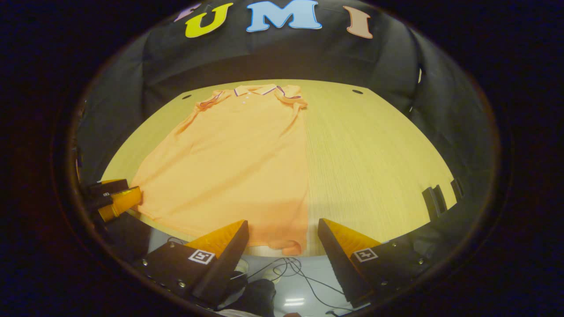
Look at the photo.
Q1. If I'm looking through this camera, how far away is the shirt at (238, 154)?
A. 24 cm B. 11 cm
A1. A

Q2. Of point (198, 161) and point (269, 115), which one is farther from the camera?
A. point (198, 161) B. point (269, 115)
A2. B

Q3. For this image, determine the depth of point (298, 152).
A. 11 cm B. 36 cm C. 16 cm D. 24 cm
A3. D

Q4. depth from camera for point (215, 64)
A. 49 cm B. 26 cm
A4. A

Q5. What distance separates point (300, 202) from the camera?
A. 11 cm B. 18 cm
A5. B

